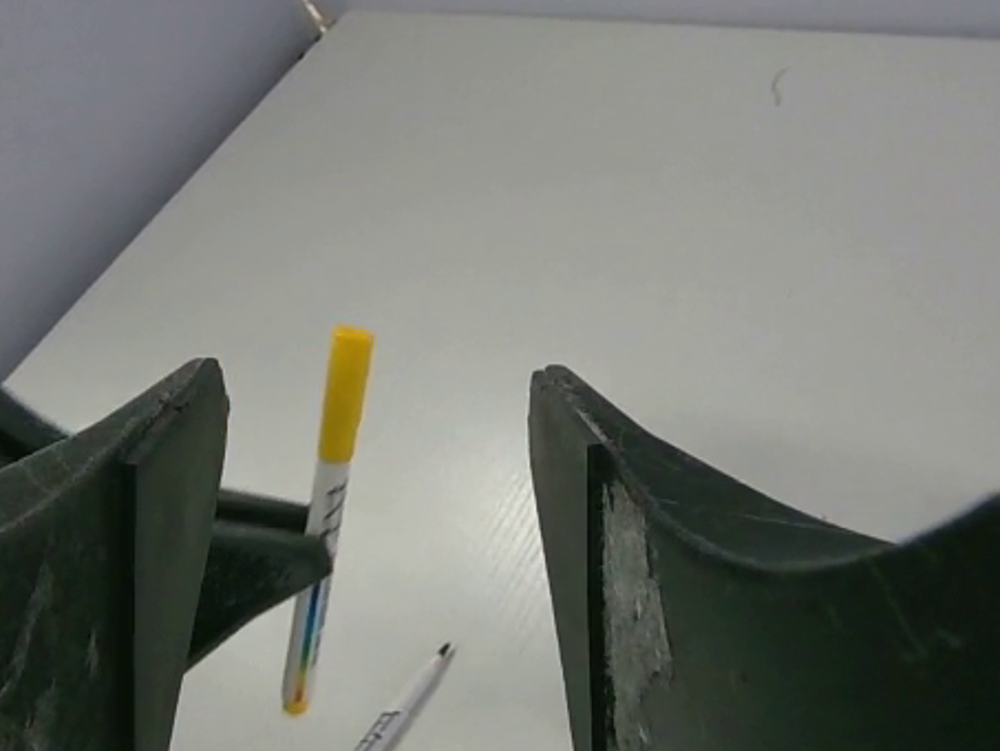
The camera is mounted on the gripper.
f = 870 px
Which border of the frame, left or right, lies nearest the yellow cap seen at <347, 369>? left
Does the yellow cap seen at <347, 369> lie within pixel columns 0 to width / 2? yes
